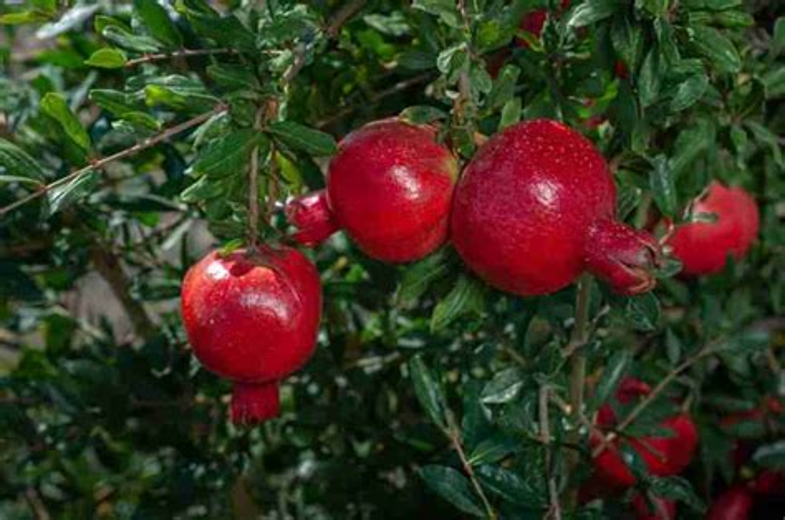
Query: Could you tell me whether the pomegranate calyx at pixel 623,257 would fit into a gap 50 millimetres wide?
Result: yes
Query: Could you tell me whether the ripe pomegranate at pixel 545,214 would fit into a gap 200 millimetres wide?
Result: yes
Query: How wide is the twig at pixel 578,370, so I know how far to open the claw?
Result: around 8 millimetres
